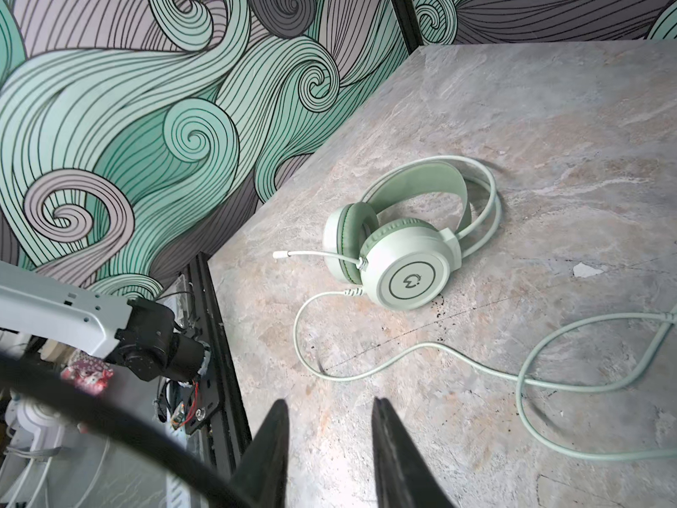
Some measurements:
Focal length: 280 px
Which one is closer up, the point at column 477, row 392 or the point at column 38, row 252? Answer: The point at column 477, row 392
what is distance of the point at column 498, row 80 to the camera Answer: 48.6 cm
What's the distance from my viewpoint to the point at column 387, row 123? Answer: 59.2 cm
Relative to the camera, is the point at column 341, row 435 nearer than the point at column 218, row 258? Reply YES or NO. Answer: YES
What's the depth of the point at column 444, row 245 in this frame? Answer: 29.7 cm
